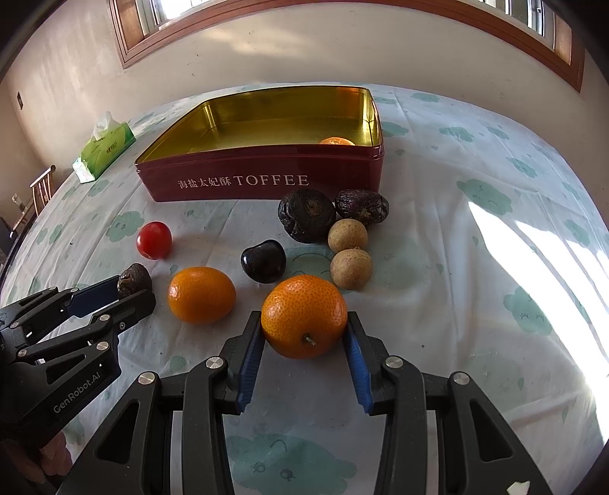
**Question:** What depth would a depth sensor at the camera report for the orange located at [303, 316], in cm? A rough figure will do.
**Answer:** I'd estimate 10 centimetres.

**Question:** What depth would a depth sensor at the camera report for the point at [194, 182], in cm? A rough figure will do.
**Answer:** I'd estimate 18 centimetres.

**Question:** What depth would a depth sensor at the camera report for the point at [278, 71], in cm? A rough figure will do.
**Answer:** I'd estimate 49 centimetres.

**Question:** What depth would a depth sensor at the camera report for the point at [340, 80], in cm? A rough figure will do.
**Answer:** I'd estimate 48 centimetres.

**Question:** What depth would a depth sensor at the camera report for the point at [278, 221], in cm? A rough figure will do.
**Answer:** I'd estimate 18 centimetres.

